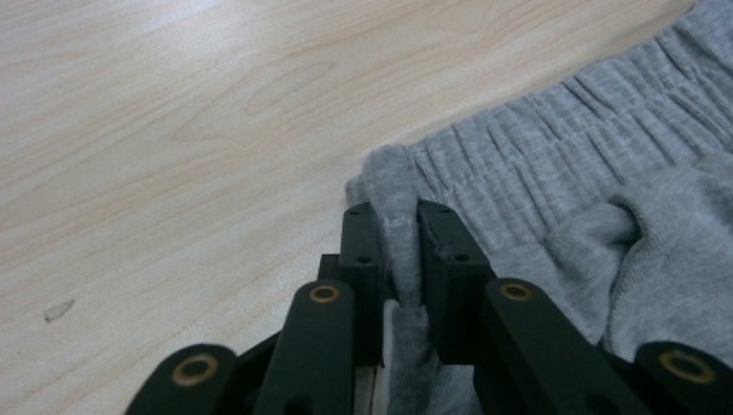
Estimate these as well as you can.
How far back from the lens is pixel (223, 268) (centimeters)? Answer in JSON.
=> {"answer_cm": 11.6}
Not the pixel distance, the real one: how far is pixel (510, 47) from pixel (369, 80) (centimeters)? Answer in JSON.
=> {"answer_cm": 5.7}
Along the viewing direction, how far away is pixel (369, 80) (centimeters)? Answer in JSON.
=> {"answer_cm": 13.9}
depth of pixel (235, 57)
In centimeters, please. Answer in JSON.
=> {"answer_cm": 14.2}
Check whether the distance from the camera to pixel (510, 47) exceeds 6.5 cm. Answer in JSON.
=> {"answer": true}
